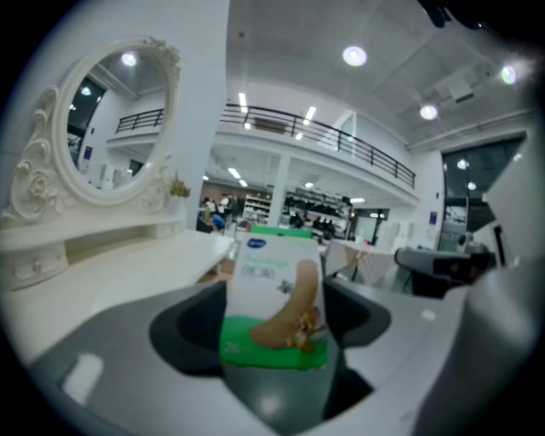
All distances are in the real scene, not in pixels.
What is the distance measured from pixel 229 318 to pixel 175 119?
83.7 centimetres

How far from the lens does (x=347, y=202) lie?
10.271ft

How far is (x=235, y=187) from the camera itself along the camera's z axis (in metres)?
5.681

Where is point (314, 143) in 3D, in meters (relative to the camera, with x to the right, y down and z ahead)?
(0.998, -1.813, 2.771)

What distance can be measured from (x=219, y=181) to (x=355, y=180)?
17.569ft

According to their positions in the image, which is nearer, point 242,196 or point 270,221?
point 270,221

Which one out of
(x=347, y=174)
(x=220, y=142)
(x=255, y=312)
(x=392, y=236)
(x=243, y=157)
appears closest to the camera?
(x=255, y=312)

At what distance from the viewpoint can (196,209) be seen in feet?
3.499

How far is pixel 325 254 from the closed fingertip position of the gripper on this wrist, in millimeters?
2203

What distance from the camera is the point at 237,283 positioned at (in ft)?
0.265

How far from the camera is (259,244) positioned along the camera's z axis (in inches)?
3.94

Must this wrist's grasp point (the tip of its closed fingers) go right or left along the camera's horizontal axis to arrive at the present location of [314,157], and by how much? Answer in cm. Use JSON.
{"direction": "right", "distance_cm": 98.8}

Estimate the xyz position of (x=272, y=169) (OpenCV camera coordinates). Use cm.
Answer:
(-1.1, -167.3, 426.0)

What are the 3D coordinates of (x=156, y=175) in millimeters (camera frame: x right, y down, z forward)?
(-556, -203, 471)

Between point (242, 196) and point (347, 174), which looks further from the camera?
point (242, 196)

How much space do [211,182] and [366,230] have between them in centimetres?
795.7

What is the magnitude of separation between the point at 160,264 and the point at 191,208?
770 mm

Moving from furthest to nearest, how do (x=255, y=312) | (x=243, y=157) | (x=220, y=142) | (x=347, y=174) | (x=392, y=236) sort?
(x=392, y=236) > (x=243, y=157) > (x=347, y=174) > (x=220, y=142) > (x=255, y=312)

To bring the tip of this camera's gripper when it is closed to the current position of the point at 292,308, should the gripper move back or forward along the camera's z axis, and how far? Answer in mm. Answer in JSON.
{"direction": "back", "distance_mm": 38}

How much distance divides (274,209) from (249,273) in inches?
112.77

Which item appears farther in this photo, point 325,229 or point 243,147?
point 325,229

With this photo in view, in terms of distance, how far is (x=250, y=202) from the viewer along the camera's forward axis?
6.109 meters

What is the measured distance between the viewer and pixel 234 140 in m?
2.686

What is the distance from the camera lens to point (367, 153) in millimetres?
3202

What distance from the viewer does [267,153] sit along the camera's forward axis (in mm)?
2973

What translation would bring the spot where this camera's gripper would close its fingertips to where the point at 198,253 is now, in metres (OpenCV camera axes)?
(-0.300, 0.084, 0.346)

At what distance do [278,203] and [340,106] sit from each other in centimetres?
405.0
